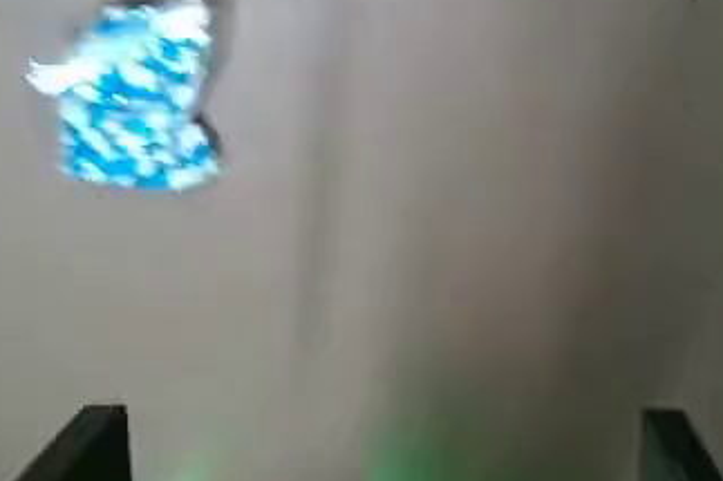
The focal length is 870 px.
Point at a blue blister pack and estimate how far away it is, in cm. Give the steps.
Location: (137, 97)
Opposite edges: (27, 74), (211, 82)
Span in the image = sqrt((211 - 27)**2 + (82 - 74)**2) = 184 px
Physical span ~ 9.2 cm
Distance = focal length * physical span / span in the image = 870 * 9.2 / 184 = 43.5 cm
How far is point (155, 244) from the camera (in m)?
0.517
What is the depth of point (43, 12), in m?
0.441
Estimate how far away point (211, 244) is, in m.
0.516
